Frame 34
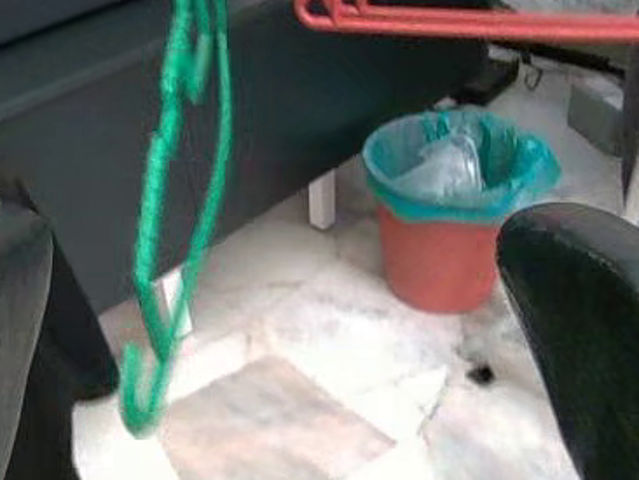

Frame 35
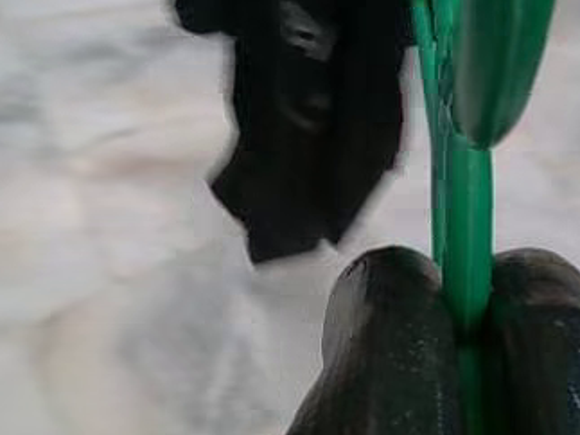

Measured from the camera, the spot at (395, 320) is 70 millimetres away.
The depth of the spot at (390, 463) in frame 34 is 986 millimetres.
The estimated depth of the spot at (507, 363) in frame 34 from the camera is 1111 millimetres.
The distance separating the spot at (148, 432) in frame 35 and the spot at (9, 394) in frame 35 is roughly 163 millimetres.
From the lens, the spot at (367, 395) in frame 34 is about 1072 millimetres away.
